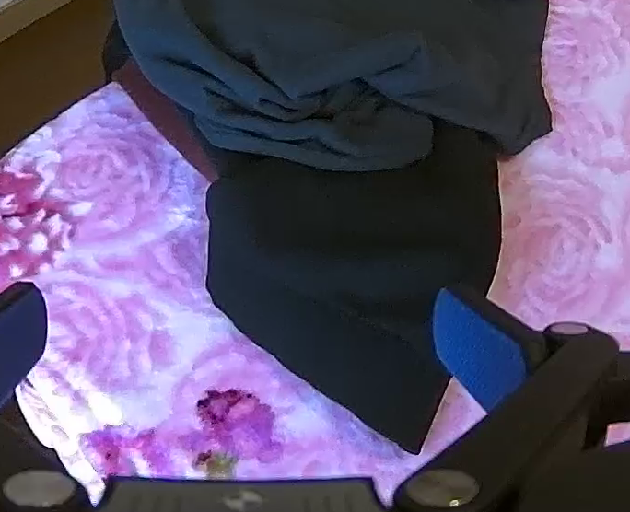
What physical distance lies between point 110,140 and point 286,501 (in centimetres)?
51.4

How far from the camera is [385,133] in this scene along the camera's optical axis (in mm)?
477

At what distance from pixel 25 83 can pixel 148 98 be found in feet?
2.836

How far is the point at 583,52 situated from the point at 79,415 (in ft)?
1.862

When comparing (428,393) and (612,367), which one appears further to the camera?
(428,393)

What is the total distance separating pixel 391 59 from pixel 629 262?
264 millimetres

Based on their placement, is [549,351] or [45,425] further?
[45,425]

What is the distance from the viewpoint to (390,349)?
1.451 feet

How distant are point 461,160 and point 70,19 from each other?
3.629 ft

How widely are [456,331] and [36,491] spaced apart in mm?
85

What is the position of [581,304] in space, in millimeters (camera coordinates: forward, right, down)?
(515, 209, 43)

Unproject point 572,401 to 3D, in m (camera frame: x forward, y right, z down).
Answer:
(0.081, 0.032, 0.019)

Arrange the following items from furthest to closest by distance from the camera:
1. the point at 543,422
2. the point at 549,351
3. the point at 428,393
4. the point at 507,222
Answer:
the point at 507,222 > the point at 428,393 > the point at 549,351 > the point at 543,422

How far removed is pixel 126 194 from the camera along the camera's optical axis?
0.521 m

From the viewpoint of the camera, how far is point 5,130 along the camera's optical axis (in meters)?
1.209

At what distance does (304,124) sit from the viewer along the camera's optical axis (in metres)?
0.449

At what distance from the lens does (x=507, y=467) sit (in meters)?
0.071

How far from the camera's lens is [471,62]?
53.3 centimetres

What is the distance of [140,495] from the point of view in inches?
2.59

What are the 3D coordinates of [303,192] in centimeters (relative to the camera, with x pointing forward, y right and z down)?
(45.6, -0.8, -4.2)

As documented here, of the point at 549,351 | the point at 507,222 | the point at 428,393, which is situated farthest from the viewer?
the point at 507,222

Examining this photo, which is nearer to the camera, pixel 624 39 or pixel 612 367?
pixel 612 367

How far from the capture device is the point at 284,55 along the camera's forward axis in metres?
0.455
